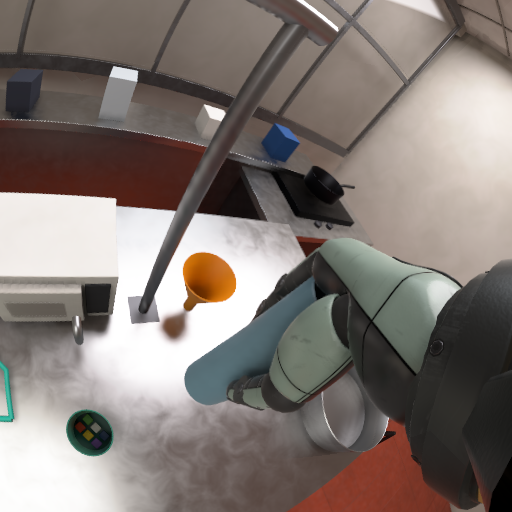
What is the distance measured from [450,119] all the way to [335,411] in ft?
9.293

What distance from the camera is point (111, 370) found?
41.1cm

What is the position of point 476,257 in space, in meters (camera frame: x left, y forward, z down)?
(-2.023, 1.773, 0.014)

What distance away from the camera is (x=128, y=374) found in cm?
42.6

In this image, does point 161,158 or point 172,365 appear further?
point 161,158

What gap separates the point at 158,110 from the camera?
1129 millimetres

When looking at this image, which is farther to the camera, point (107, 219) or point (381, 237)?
point (381, 237)

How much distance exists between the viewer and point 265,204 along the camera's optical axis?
4.086 ft

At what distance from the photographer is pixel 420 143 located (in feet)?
7.142

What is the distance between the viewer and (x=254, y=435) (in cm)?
47.4

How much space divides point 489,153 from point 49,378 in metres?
3.091

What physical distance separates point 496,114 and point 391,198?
1.540m

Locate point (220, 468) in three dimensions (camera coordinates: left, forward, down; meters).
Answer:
(0.071, 0.393, 0.426)

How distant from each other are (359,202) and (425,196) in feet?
2.697

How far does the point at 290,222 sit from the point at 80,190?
42.78 inches

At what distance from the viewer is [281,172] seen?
57.70 inches

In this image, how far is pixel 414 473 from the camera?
1.504 metres

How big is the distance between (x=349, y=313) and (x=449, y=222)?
267.2cm

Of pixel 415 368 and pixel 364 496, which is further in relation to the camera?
pixel 364 496

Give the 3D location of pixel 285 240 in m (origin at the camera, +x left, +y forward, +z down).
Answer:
(-0.110, 0.957, -0.058)

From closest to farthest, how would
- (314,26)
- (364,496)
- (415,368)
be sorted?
(415,368), (314,26), (364,496)

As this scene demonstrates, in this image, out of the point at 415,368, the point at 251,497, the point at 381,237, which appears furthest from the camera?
the point at 381,237

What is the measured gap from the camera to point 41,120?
67.2cm
